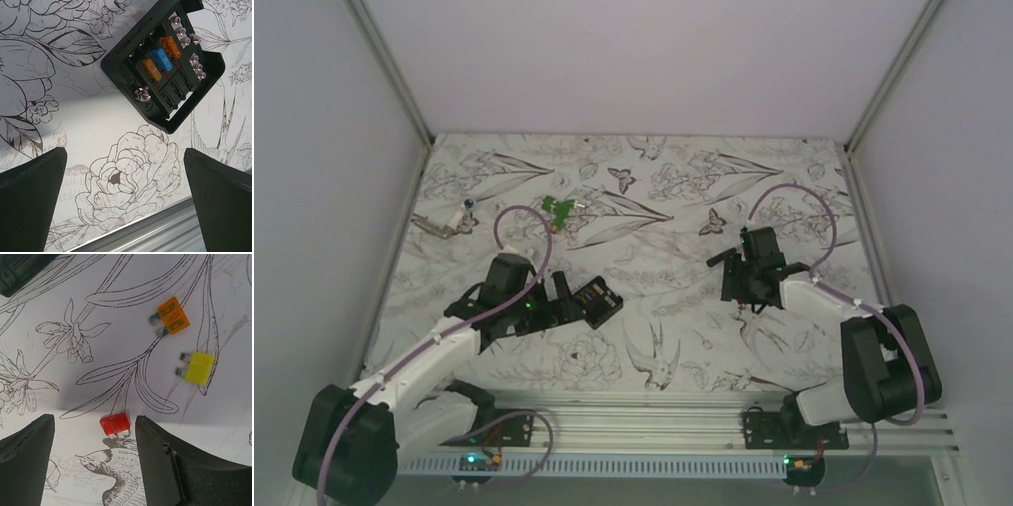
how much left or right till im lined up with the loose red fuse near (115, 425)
0.7 in right
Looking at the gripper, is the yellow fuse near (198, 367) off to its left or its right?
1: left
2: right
2
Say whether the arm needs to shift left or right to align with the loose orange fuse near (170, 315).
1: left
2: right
2
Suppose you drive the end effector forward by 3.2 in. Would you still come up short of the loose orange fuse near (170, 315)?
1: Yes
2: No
2
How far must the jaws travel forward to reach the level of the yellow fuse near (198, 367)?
0.7 in
